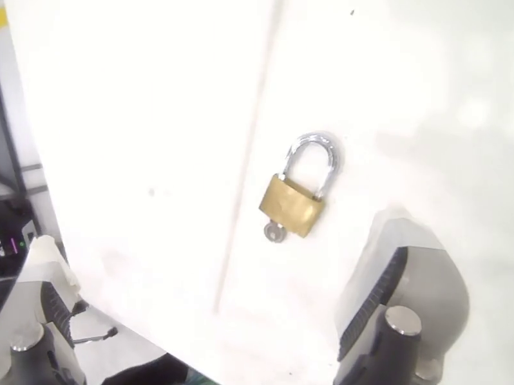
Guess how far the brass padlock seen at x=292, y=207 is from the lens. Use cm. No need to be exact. 24 cm
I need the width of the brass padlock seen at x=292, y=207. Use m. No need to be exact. 0.04 m
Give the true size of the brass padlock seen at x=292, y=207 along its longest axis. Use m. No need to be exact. 0.10 m
